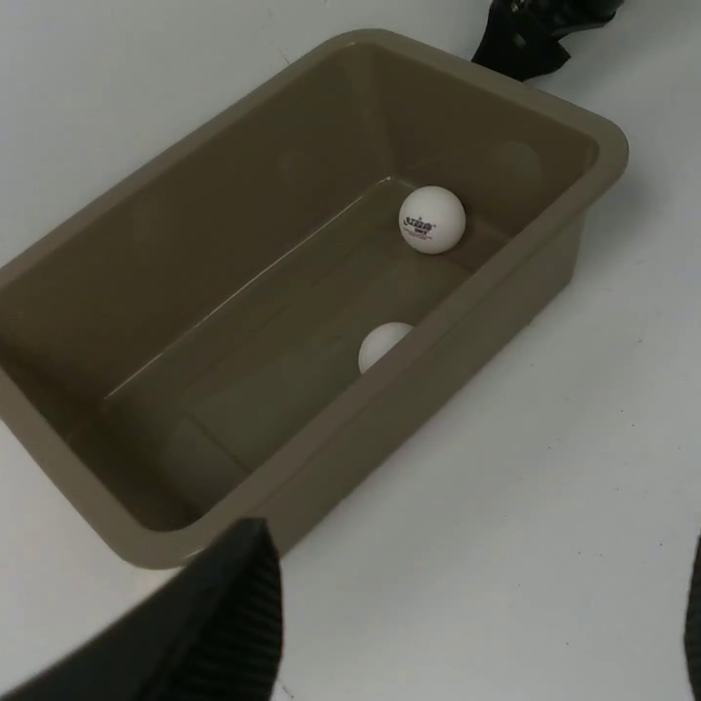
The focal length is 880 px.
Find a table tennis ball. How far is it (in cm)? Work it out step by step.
Position in the image: (432, 210)
Endpoints: (417, 249), (447, 190)
Apparent size = sqrt((447 - 417)^2 + (249 - 190)^2) = 66 px
Real size ≈ 3.9 cm
Depth = focal length * real size / apparent size = 880 * 3.9 / 66 = 52.0 cm
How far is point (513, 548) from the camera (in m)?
0.415
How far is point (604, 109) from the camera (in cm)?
62.0
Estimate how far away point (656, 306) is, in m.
0.497
